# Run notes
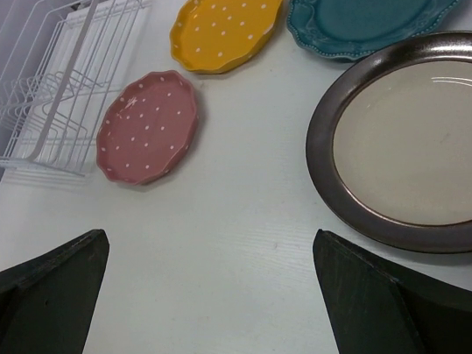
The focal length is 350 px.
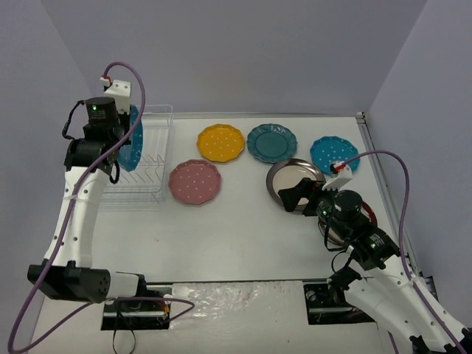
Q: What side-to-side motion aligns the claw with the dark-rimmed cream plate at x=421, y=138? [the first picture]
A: 0.212 m right.
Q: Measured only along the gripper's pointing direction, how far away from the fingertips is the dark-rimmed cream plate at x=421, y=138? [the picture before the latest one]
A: 0.181 m.
